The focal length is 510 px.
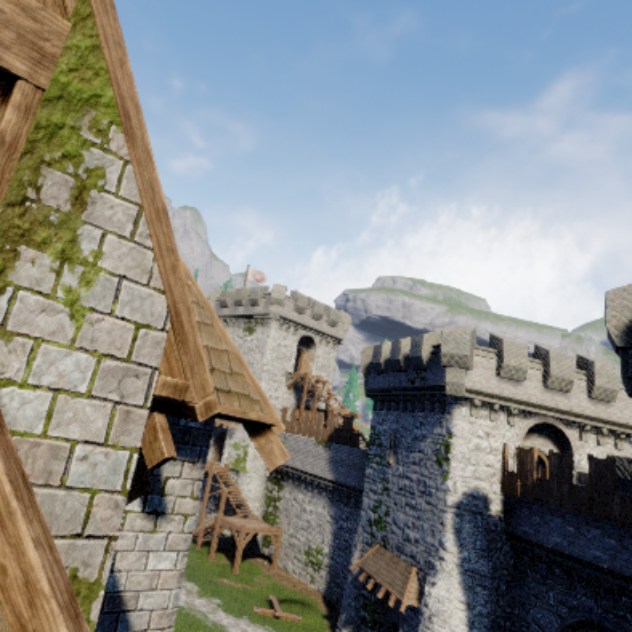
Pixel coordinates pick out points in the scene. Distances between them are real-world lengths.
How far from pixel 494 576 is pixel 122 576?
80.6 feet

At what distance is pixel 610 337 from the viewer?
60.1ft

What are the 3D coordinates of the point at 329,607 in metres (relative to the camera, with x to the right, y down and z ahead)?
(0.43, 18.96, 37.95)

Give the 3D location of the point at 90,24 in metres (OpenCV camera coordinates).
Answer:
(-1.10, -1.42, 2.20)

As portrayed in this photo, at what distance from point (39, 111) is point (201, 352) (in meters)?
1.41

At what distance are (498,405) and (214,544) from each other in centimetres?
2594

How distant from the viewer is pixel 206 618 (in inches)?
1236

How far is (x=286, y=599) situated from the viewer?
3804cm

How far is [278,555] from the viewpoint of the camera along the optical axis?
43.1m

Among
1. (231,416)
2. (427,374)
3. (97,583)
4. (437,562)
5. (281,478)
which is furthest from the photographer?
(281,478)

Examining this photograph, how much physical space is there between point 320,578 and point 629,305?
31029 millimetres

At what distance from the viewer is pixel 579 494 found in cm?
2293

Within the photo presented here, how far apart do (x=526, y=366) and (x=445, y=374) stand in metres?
3.90

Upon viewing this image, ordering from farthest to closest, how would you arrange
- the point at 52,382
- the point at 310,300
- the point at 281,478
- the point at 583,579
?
the point at 310,300 > the point at 281,478 > the point at 583,579 > the point at 52,382

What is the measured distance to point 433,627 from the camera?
2527cm

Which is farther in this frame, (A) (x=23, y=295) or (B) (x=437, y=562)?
(B) (x=437, y=562)

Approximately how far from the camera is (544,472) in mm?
29231

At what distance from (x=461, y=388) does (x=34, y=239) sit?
26.2m

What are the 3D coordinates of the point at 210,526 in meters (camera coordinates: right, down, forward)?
(-9.01, 16.89, 44.21)

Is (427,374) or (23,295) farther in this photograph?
(427,374)

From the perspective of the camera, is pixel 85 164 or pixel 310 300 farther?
pixel 310 300

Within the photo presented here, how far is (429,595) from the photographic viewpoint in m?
26.1

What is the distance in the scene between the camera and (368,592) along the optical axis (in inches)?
1262
